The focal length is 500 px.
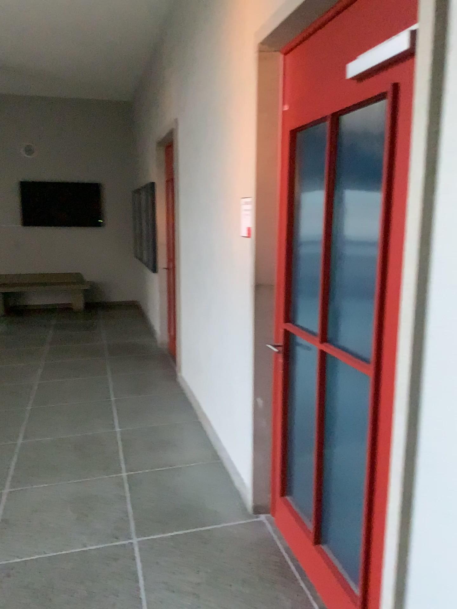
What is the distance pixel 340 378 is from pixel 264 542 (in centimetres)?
109

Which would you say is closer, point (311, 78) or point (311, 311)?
point (311, 78)

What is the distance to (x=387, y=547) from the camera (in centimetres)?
148

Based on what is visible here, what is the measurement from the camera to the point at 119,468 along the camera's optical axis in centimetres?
321

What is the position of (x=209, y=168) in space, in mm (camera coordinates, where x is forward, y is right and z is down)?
(3646, -131, -931)

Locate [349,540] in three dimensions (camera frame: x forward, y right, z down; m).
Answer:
(2.39, 0.58, 1.15)

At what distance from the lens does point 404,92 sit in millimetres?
1427

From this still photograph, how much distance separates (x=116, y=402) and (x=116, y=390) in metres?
0.30

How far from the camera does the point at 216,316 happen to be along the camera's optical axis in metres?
3.57

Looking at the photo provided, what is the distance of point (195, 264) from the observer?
4262mm

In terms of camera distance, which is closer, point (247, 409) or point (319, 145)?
point (319, 145)

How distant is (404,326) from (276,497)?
1.63m

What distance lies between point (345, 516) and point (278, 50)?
7.08 feet

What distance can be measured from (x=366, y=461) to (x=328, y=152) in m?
1.17

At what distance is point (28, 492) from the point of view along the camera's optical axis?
9.66 ft

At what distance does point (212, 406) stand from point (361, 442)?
2.00 meters

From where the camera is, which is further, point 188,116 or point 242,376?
point 188,116

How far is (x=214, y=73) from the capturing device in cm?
338

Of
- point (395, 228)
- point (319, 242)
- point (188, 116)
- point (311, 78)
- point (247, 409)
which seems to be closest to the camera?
point (395, 228)

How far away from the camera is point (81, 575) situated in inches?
89.4

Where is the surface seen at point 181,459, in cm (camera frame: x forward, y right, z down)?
(334, -31, 107)

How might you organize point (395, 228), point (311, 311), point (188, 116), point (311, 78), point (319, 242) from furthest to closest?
point (188, 116)
point (311, 311)
point (319, 242)
point (311, 78)
point (395, 228)

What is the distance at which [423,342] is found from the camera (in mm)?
1295
